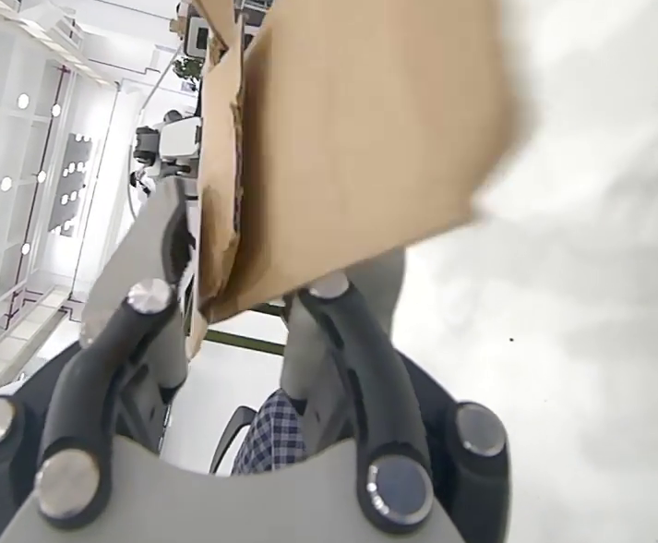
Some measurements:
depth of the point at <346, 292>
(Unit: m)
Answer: 0.093 m
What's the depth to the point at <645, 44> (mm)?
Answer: 267 mm
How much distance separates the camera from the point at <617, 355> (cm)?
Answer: 27.9 cm
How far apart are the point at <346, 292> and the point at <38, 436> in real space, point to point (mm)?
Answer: 60 mm
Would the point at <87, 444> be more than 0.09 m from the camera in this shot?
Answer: No
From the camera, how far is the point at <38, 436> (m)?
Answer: 0.069 m
